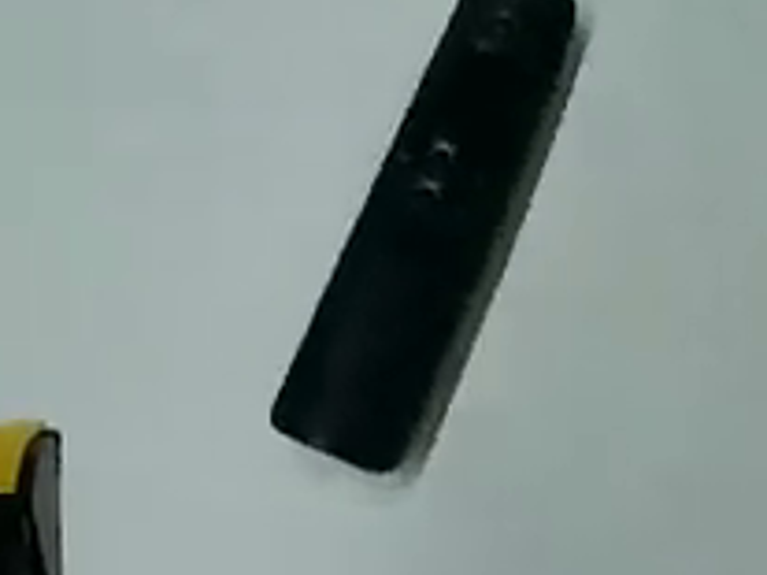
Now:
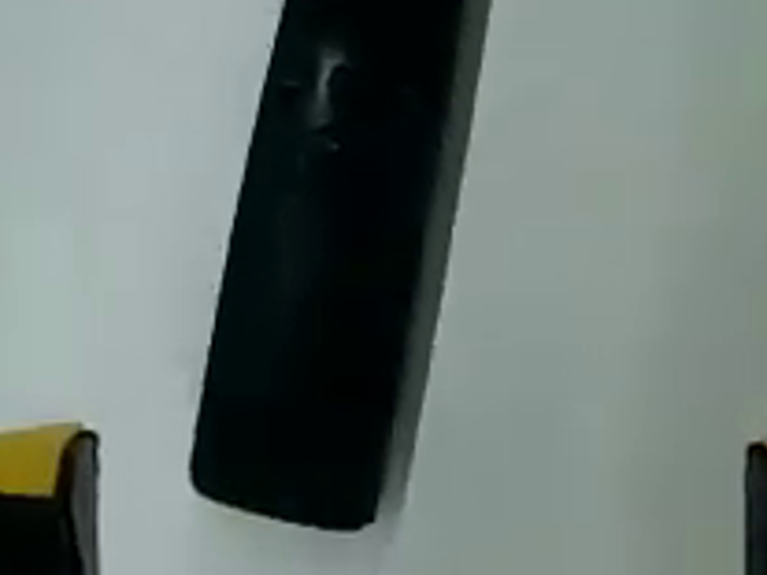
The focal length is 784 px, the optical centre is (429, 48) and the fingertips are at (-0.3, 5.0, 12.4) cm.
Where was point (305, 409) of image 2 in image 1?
[367, 377]
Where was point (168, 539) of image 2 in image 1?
[242, 466]
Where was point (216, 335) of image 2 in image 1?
[315, 319]
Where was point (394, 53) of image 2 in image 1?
[482, 147]
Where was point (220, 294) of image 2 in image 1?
[325, 292]
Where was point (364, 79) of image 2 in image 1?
[458, 161]
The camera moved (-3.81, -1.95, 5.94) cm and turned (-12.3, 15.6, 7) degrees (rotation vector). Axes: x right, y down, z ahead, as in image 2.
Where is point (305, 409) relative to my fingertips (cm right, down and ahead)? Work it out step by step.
Same point in image 1: (367, 377)
Lens distortion: significant, but it mostly cancels in the depth
Without the rotation = (367, 377) rotated by (12.3, -15.6, -7) degrees = (184, 222)
Disparity in y = 222 - 409 = -187 px
Pixels from centre = 222 - 48 = 174 px
Depth = (focal length * move down - pixels from centre * move ahead) / disparity = (784 * (-1.95) - 174 * 5.94) / (-187) = (-1528.8 - 1033.56) / (-187) = -2562.36 / (-187) = 13.7 cm
Right of the camera ~ -2.4 cm
Down from the camera ~ 6.9 cm
Offset = (right, down, depth) - fingertips = (-2.4, 6.9, 13.7) - (-0.3, 5.0, 12.4) = (-2.1, 1.9, 1.3) cm
Would the fingertips close on that exact spot? no
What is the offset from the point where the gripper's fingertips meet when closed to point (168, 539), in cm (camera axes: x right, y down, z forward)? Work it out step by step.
Same point in image 1: (242, 466)
Lens distortion: too large to triangulate
Depth by eye ~ 13.9 cm
Right of the camera ~ -5.7 cm
Down from the camera ~ 10.6 cm
Offset = (right, down, depth) - fingertips = (-5.7, 10.6, 13.9) - (-0.3, 5.0, 12.4) = (-5.4, 5.6, 1.5) cm
Would the fingertips close on that exact spot? no
